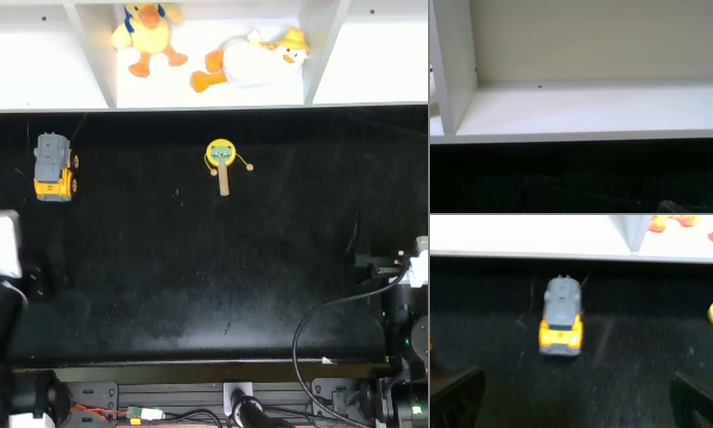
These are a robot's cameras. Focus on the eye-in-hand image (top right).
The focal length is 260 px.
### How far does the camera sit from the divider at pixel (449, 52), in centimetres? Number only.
29.1

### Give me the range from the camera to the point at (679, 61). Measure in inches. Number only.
20.0

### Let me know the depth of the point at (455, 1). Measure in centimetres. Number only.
32.4

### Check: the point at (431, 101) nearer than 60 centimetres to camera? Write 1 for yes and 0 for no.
1

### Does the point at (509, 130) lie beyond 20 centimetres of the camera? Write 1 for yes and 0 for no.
1

